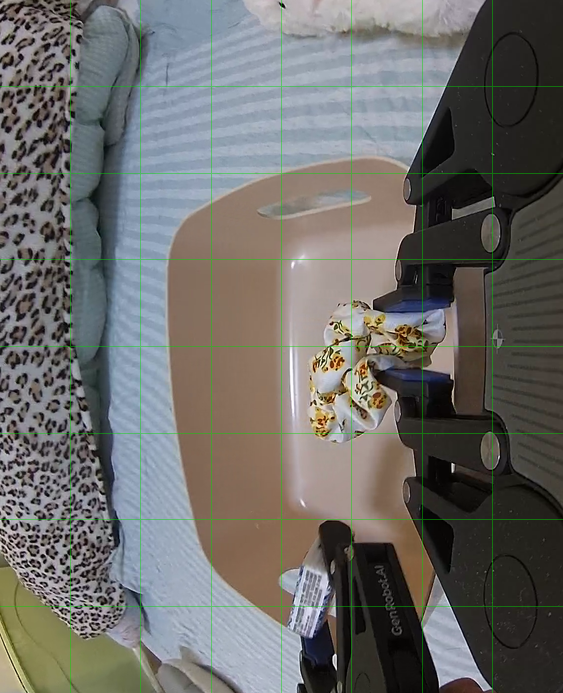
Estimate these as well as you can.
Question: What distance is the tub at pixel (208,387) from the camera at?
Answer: 289 millimetres.

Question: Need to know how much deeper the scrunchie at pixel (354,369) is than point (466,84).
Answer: 79 millimetres.

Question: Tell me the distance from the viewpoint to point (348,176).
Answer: 162 millimetres.

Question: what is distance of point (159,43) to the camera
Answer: 434 millimetres.

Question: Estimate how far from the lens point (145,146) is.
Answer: 471 millimetres.

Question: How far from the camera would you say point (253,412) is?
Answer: 319 millimetres.

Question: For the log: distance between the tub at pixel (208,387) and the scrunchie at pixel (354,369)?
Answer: 180 millimetres.

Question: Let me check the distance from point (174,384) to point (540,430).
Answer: 256 millimetres.

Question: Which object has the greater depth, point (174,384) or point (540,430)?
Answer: Point (174,384).

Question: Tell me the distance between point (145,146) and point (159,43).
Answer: 205 millimetres.

